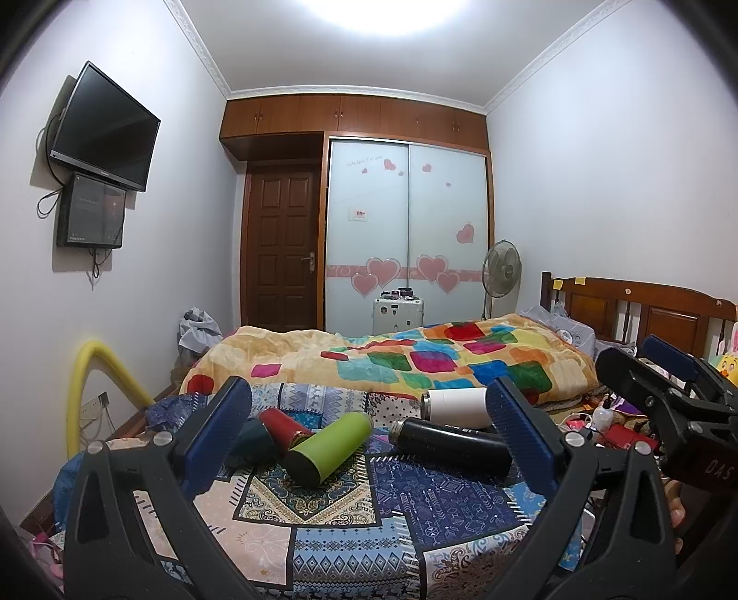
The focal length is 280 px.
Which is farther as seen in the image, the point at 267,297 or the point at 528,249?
the point at 267,297

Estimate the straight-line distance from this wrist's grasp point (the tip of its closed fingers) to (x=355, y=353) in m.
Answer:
0.888

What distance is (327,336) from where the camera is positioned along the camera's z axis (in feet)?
4.331

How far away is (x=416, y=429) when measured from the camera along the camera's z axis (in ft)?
1.353

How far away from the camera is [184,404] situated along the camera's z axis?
0.654 m

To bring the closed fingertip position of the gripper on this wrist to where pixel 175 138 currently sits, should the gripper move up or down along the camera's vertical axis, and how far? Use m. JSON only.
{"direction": "up", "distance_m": 1.110}

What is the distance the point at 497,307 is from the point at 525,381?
1615 millimetres

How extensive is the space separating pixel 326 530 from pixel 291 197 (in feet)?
9.836

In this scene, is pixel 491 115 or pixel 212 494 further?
pixel 491 115

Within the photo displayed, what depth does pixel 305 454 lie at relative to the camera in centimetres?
32.8

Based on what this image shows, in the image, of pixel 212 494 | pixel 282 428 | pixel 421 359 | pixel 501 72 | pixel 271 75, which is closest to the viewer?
pixel 212 494

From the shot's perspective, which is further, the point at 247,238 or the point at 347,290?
the point at 247,238

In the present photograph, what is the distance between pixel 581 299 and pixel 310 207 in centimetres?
258.1

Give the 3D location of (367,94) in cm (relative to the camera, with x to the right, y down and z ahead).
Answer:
(-2.2, -189.0, 215.6)

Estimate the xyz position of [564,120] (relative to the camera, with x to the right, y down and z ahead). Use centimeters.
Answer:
(127.8, -116.4, 125.3)

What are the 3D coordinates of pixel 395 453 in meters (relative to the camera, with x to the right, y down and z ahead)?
(0.043, 0.265, 0.428)

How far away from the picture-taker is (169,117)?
1207mm

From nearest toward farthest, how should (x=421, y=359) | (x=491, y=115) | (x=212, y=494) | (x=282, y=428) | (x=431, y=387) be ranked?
(x=212, y=494)
(x=282, y=428)
(x=431, y=387)
(x=421, y=359)
(x=491, y=115)

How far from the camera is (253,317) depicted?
2899 millimetres

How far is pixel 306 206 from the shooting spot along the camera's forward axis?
2.834 meters

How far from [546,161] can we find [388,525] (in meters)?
2.171

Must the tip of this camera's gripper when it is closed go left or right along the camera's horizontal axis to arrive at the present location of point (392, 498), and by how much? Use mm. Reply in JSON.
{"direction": "right", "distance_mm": 31}

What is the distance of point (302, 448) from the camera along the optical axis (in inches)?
13.51

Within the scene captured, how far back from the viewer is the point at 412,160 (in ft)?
7.579

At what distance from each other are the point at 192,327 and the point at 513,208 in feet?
8.590

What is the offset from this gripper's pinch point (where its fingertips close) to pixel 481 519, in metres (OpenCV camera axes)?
(0.140, 0.243, 0.124)

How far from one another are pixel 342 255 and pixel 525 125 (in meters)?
1.896
